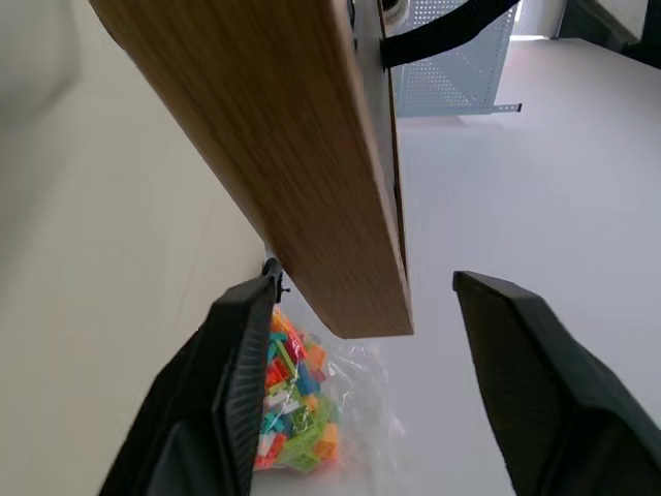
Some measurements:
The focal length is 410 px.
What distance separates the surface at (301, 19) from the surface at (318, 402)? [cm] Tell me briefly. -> The real-world distance between the surface at (301, 19) and the surface at (318, 402) is approximately 52.4 cm.
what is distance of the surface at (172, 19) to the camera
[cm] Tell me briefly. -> From the lens, the surface at (172, 19) is about 5.8 cm away.
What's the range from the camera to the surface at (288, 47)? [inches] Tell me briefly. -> In this image, the depth of the surface at (288, 47) is roughly 2.4 in.
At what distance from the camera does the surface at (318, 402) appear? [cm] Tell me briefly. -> From where the picture was taken, the surface at (318, 402) is about 52.7 cm away.
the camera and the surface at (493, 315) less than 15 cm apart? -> yep
